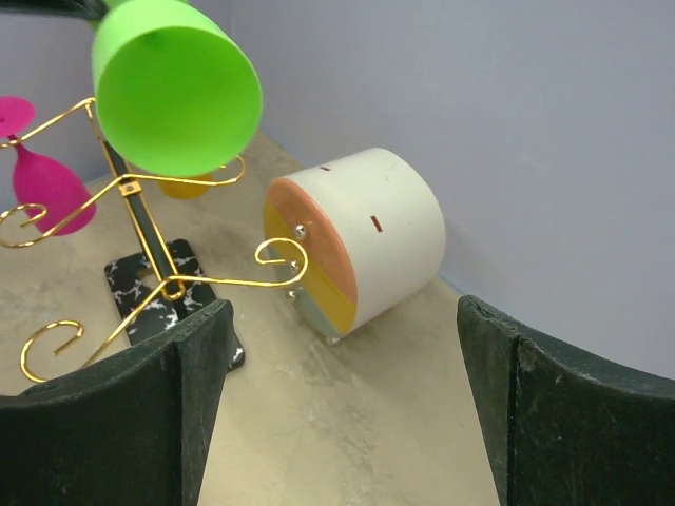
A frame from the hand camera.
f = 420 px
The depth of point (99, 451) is 7.0 cm.
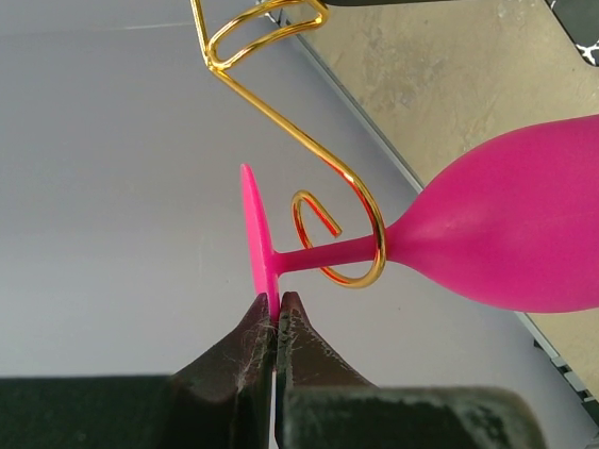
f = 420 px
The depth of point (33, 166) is 43.2 cm.
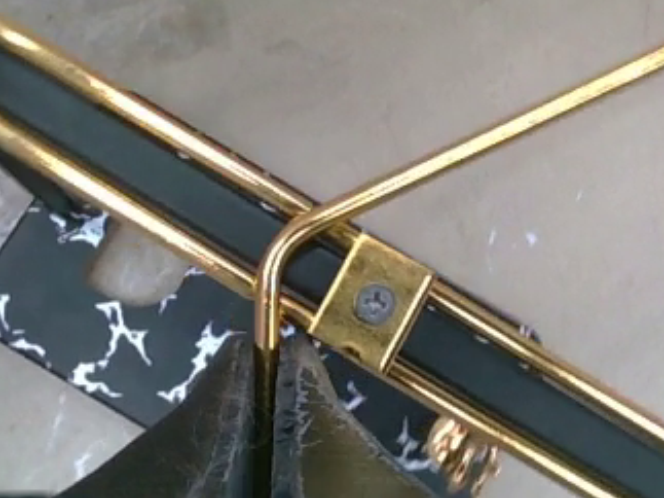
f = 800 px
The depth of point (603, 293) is 44.3 cm.
